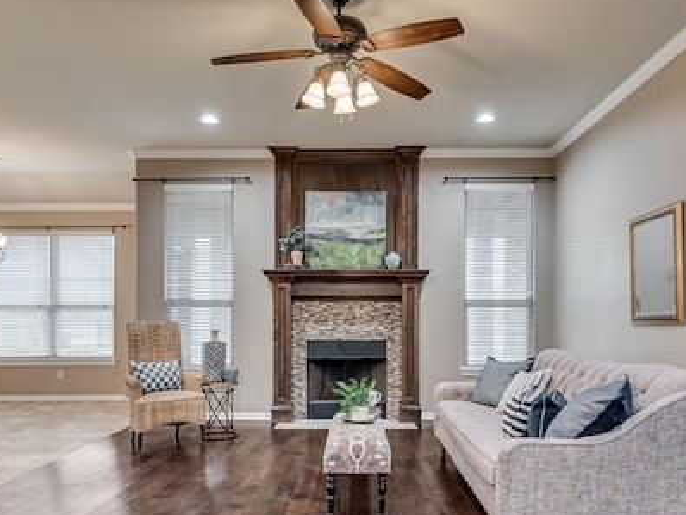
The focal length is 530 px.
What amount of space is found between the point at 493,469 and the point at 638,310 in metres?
2.44

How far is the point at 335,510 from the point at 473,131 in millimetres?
4065

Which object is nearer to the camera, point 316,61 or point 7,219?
point 316,61

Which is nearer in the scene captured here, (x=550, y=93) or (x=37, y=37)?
(x=37, y=37)

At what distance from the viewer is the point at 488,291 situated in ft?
19.9

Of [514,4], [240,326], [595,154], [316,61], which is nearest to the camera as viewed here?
[514,4]

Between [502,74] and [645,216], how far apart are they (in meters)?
1.55

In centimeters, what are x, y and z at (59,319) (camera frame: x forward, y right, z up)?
(784, -420, -95)

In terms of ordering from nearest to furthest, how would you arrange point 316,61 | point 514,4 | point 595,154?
point 514,4
point 316,61
point 595,154

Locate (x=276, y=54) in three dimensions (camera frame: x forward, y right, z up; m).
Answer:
(3.08, -0.36, 1.10)

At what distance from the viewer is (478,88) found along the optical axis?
4602 millimetres

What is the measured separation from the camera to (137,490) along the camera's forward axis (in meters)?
3.46

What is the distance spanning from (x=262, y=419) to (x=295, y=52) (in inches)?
162

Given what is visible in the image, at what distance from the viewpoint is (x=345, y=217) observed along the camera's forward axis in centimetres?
618

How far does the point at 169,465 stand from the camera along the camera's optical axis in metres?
4.09

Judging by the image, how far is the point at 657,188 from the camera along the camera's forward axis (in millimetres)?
3999

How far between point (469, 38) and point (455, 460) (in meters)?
2.87

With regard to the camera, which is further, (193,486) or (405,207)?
(405,207)

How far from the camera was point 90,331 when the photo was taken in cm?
781

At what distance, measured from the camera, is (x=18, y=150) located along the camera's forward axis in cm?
635

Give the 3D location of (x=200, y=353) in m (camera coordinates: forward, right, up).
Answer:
(6.06, -1.64, -1.14)

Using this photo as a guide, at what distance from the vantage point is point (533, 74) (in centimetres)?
435

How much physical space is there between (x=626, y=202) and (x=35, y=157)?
21.3 ft
